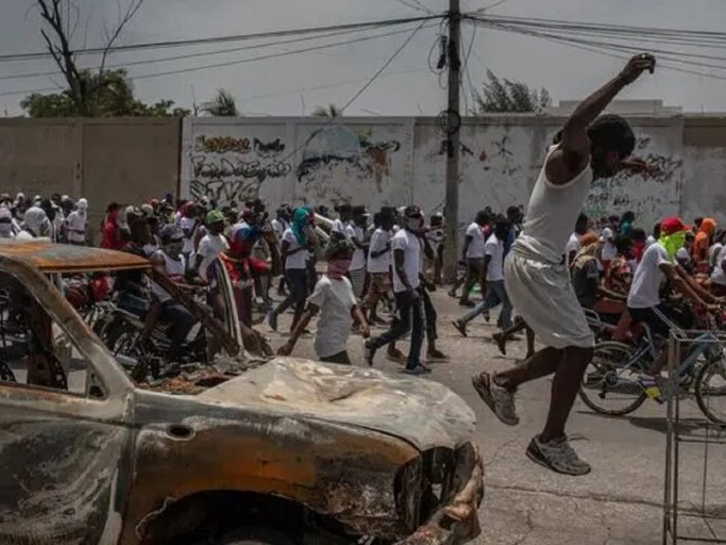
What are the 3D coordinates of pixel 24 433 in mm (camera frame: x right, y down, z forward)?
(-1353, 645, 4040)

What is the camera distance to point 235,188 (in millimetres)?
27848

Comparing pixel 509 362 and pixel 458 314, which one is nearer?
pixel 509 362

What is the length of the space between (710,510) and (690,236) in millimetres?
11956

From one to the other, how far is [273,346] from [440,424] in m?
8.85

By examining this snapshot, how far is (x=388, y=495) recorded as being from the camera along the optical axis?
3720mm

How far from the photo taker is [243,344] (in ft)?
18.2

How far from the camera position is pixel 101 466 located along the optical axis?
3.95 meters

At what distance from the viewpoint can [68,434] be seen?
3.99m

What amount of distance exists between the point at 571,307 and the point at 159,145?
24.9 meters

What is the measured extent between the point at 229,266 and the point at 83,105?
34275mm

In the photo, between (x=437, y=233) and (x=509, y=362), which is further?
(x=437, y=233)

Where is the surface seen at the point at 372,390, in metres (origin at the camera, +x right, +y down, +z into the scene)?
(0.04, 0.53, 4.61)

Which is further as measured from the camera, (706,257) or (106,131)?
(106,131)

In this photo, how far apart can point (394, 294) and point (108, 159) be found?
19.8m

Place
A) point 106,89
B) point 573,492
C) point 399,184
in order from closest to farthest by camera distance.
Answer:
point 573,492 → point 399,184 → point 106,89

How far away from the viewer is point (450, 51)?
861 inches

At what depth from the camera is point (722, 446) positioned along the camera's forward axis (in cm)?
799

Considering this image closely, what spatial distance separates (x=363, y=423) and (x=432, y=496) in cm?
63

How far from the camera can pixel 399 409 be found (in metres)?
4.24

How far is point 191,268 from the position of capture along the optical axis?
38.1 feet

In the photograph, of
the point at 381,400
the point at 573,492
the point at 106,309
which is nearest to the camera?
the point at 381,400

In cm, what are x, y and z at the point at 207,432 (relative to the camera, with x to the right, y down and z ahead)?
(-59, 60, 382)
